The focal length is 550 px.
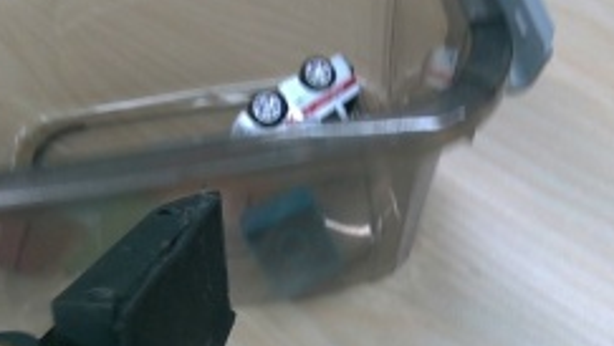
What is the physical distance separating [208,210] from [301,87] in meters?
0.164

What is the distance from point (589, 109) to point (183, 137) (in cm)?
21.6

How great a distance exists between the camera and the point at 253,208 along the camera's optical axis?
16.2 cm

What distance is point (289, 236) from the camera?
0.182 metres

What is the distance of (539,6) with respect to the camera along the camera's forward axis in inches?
6.55

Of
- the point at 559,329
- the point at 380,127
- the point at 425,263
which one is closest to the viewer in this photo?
the point at 380,127

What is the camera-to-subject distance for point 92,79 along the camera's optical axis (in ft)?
1.074

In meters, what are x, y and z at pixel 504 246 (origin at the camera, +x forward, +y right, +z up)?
(0.241, 0.090, -0.033)

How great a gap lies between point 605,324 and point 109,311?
0.216 m

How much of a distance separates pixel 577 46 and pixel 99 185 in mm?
278

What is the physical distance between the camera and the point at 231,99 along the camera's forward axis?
1.010 feet

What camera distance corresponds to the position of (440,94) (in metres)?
0.129

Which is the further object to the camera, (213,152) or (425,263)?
(425,263)

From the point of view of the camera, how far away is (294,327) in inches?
9.26

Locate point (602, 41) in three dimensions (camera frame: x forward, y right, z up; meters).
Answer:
(0.303, 0.173, 0.077)

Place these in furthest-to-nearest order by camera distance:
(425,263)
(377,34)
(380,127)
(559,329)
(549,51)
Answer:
(377,34), (425,263), (559,329), (549,51), (380,127)

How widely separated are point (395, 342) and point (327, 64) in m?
0.125

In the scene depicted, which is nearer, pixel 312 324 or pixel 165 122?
pixel 312 324

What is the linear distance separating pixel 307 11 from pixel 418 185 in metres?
0.193

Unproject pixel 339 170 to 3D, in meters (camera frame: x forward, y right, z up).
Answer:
(0.127, 0.008, 0.001)

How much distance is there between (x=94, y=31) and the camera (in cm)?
34.9

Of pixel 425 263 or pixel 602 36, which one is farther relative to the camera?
pixel 602 36

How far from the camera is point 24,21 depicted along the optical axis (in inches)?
14.10
